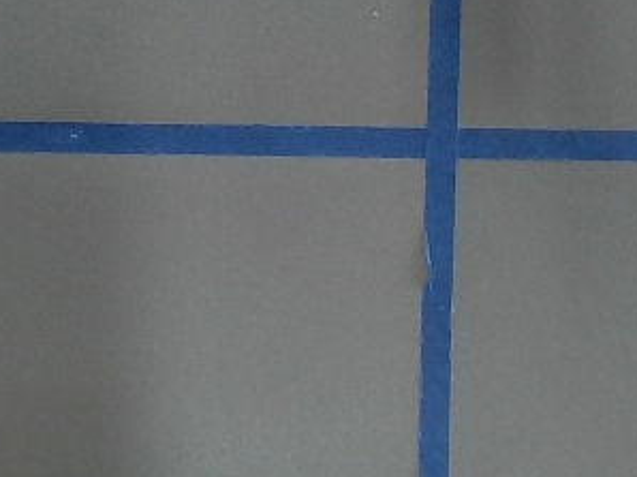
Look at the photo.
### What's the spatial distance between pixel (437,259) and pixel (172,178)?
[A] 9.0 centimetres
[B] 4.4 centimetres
A

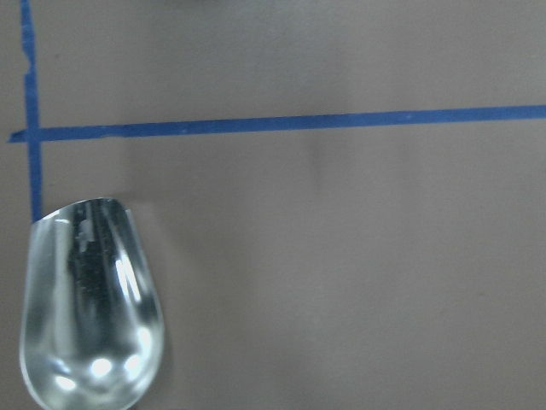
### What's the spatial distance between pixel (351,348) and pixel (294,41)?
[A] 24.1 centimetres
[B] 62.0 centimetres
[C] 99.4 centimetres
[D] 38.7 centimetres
A

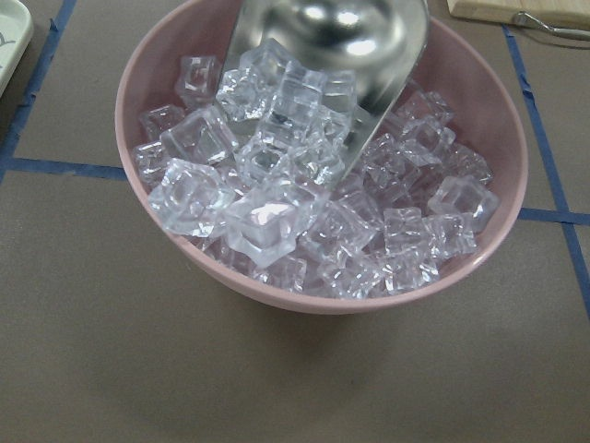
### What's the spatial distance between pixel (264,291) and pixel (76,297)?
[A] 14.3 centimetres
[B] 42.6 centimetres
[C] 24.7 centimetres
A

